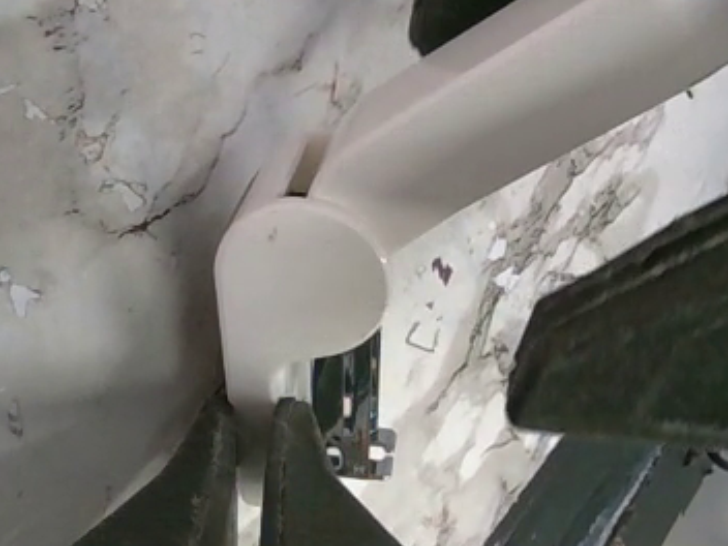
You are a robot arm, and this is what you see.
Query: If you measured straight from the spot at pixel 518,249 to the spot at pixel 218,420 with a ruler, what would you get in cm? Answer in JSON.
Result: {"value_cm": 13.4}
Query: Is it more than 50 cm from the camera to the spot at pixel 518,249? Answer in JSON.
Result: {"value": false}
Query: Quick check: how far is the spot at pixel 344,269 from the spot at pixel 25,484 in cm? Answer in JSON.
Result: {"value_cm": 5.8}
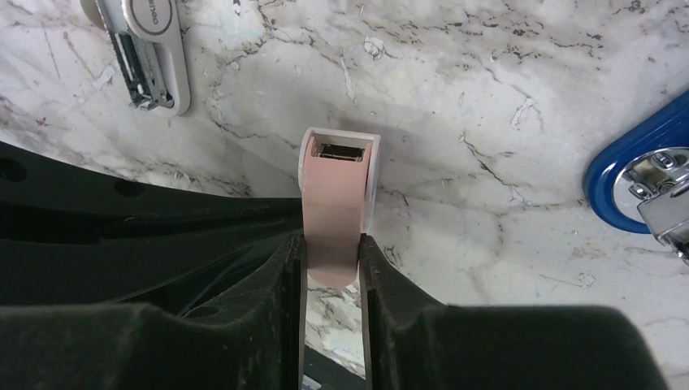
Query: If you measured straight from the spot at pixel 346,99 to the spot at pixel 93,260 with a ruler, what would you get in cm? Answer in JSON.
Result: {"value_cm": 10.6}
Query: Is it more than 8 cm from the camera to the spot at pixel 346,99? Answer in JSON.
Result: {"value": true}
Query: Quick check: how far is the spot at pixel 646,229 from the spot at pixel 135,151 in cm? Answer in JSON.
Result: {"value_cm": 26.1}
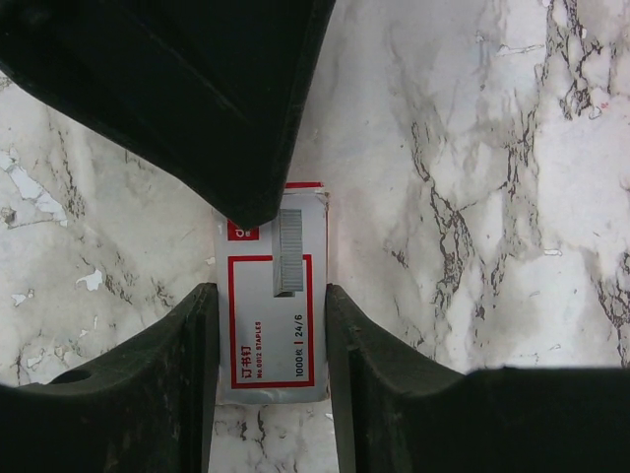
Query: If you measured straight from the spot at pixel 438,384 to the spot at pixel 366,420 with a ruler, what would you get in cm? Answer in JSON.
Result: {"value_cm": 1.2}
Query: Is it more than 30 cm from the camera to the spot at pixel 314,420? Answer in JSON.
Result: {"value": false}
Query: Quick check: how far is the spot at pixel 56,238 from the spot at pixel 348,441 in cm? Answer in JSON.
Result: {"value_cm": 12.4}
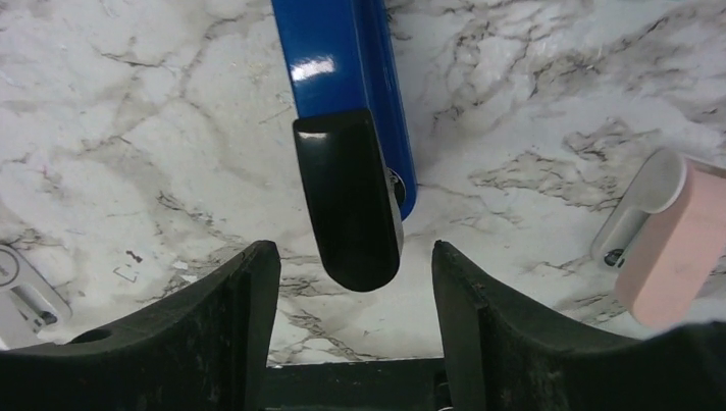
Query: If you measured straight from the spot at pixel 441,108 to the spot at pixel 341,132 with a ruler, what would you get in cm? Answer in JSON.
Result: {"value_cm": 6.6}
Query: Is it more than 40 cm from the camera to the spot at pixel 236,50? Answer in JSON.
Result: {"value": false}
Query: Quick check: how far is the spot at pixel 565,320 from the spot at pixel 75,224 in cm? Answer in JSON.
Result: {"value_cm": 24.7}
